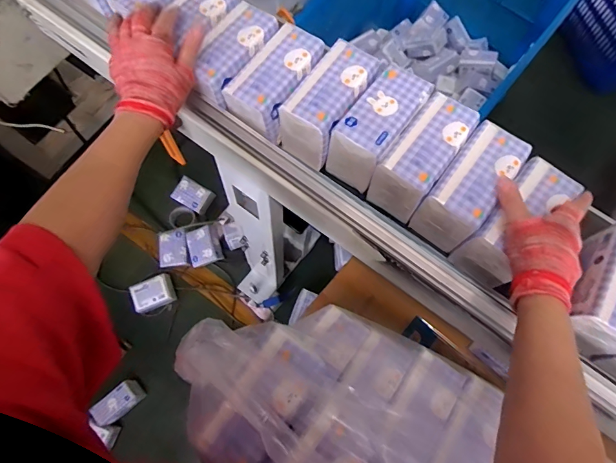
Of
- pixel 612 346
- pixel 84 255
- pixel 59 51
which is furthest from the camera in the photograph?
pixel 59 51

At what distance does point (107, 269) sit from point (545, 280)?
1220mm

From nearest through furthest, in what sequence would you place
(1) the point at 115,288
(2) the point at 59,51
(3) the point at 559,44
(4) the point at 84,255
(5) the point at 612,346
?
(4) the point at 84,255 < (5) the point at 612,346 < (2) the point at 59,51 < (1) the point at 115,288 < (3) the point at 559,44

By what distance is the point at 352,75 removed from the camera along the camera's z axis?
1.453ft

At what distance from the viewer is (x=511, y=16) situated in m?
1.411

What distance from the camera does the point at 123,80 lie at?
417 millimetres

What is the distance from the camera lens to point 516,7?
1.378 metres

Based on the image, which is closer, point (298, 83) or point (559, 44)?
point (298, 83)

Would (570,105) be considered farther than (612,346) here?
Yes

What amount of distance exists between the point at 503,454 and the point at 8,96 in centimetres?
87.7

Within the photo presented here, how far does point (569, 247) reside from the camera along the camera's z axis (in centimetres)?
35.7

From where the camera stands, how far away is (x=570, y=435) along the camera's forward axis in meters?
0.263

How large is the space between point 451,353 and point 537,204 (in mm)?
473

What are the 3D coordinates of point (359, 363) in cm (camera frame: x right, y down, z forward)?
(5.7, 14.4, 43.2)

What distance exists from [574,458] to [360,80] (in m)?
0.386

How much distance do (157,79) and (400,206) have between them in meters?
0.295

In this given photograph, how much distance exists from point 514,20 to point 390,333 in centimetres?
145.4

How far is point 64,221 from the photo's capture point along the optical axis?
0.339m

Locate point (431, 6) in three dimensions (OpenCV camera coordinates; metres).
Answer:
(0.465, -0.846, 1.479)

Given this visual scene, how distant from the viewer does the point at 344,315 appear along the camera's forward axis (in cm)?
44.2

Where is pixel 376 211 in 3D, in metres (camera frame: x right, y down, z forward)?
(0.087, -0.025, 0.498)

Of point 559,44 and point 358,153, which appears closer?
point 358,153

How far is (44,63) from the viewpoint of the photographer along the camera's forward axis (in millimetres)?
709
